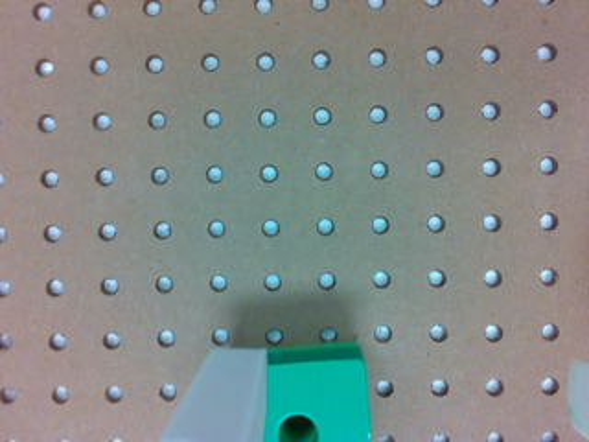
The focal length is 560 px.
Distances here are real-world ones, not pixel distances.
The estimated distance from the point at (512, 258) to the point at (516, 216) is 1.9 cm.
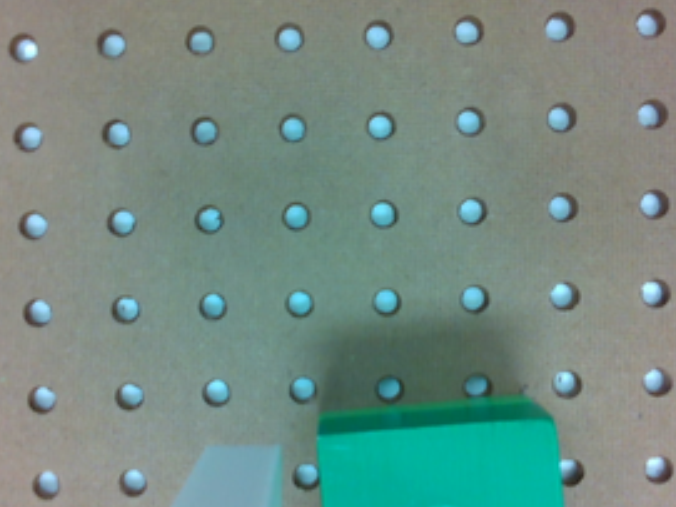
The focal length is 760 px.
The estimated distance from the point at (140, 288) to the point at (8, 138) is 5.7 cm.
